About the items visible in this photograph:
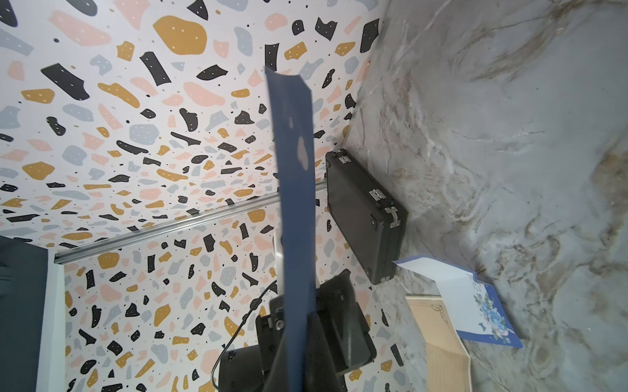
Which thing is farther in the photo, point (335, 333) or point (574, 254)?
point (574, 254)

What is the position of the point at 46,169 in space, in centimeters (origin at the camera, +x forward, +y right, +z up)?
(43.4, -53.4, 5.0)

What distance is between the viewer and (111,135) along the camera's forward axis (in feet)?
1.37

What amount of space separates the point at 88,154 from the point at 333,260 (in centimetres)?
71.0

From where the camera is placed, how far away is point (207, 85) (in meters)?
0.40

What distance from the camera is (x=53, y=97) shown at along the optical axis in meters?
0.33

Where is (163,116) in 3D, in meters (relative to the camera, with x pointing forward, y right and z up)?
(0.422, -0.286, 0.141)

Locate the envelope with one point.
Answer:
(294, 168)

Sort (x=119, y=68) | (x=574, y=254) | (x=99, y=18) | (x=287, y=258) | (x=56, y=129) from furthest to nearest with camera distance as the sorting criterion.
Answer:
(x=56, y=129) → (x=119, y=68) → (x=99, y=18) → (x=574, y=254) → (x=287, y=258)

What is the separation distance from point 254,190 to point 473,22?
2.198 feet

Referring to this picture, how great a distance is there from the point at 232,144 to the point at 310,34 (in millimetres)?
285

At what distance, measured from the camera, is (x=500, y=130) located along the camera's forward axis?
258mm

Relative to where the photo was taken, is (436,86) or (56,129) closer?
(436,86)

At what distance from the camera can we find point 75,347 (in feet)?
2.15

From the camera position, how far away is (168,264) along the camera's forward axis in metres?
0.76

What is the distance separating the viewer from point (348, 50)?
444mm

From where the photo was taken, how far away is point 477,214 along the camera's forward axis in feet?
1.02

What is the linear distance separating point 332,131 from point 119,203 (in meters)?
0.61
